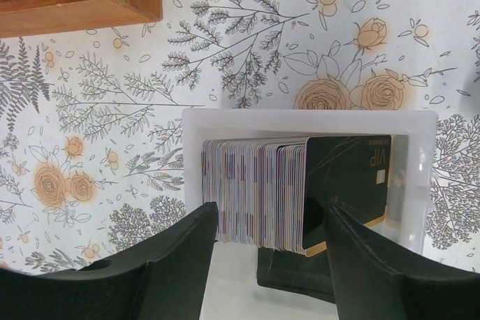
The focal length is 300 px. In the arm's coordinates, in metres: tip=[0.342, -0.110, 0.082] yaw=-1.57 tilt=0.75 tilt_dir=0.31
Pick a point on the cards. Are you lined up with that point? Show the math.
Cards: pixel (257, 192)
Going straight down, the gripper lands at: (270, 208)
Error right in the picture ≈ -0.006 m
Error up in the picture ≈ 0.008 m
Picture right, in the arm's axes = (cos(yaw), sin(yaw)) = (cos(-1.57), sin(-1.57)) = (0.001, -1.000)
Picture up, in the arm's axes = (-sin(yaw), cos(yaw)) = (1.000, 0.001)
Move = error right * picture right + error up * picture up = -0.006 * (0.001, -1.000) + 0.008 * (1.000, 0.001) = (0.008, 0.006) m
Goal = tip + move = (0.342, -0.110) + (0.008, 0.006) = (0.350, -0.104) m
Length of the move = sqrt(0.008^2 + 0.006^2) = 0.010 m
Lined up (within 0.02 m)? 0.010 < 0.02, so yes
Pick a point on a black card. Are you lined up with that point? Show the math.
Black card: pixel (348, 175)
Going straight down, the gripper lands at: (270, 208)
Error right in the picture ≈ 0.036 m
Error up in the picture ≈ 0.016 m
Picture right, in the arm's axes = (cos(yaw), sin(yaw)) = (cos(-1.57), sin(-1.57)) = (0.001, -1.000)
Picture up, in the arm's axes = (-sin(yaw), cos(yaw)) = (1.000, 0.001)
Move = error right * picture right + error up * picture up = 0.036 * (0.001, -1.000) + 0.016 * (1.000, 0.001) = (0.016, -0.036) m
Goal = tip + move = (0.342, -0.110) + (0.016, -0.036) = (0.358, -0.146) m
Length of the move = sqrt(0.016^2 + (-0.036)^2) = 0.039 m
Lined up (within 0.02 m)? 0.039 >= 0.02, so no
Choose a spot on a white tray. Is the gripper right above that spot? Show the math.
White tray: pixel (306, 120)
Going straight down, the gripper lands at: (270, 208)
Error right in the picture ≈ 0.017 m
Error up in the picture ≈ 0.043 m
Picture right, in the arm's axes = (cos(yaw), sin(yaw)) = (cos(-1.57), sin(-1.57)) = (0.001, -1.000)
Picture up, in the arm's axes = (-sin(yaw), cos(yaw)) = (1.000, 0.001)
Move = error right * picture right + error up * picture up = 0.017 * (0.001, -1.000) + 0.043 * (1.000, 0.001) = (0.043, -0.017) m
Goal = tip + move = (0.342, -0.110) + (0.043, -0.017) = (0.385, -0.127) m
Length of the move = sqrt(0.043^2 + (-0.017)^2) = 0.046 m
Lined up (within 0.02 m)? 0.046 >= 0.02, so no
